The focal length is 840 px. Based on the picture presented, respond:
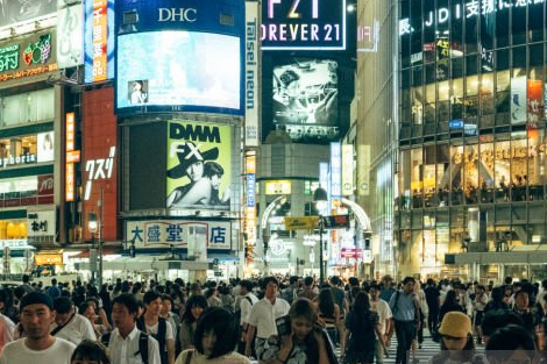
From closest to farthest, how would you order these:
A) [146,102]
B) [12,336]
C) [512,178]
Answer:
1. [12,336]
2. [512,178]
3. [146,102]

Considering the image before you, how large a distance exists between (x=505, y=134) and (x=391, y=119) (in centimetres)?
1164

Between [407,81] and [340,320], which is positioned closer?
[340,320]

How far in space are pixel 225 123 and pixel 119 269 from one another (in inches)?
644

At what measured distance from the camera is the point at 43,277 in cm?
5586

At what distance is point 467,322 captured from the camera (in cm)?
674

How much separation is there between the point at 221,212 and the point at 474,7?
2478cm

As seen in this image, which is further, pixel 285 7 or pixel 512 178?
pixel 285 7

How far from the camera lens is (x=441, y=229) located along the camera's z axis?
186 ft

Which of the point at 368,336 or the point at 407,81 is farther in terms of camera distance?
the point at 407,81

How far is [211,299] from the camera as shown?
1837cm

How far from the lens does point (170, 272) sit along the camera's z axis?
219ft

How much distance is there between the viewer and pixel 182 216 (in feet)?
218

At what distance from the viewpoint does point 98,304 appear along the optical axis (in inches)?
575

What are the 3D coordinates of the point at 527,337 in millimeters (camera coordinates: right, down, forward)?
(1952, 1195, 6355)

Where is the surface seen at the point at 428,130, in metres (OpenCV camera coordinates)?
(10.72, -3.48, 58.57)

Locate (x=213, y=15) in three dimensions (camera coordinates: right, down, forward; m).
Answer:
(-4.65, -12.85, 67.40)

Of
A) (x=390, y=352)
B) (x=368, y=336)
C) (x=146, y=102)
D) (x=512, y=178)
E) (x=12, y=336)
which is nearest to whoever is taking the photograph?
(x=12, y=336)

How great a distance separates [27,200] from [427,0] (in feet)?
121

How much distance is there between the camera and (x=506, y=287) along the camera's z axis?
21058 mm

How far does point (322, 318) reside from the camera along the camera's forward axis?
11.7 metres

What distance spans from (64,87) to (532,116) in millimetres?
38589

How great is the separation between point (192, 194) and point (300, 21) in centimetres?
2211
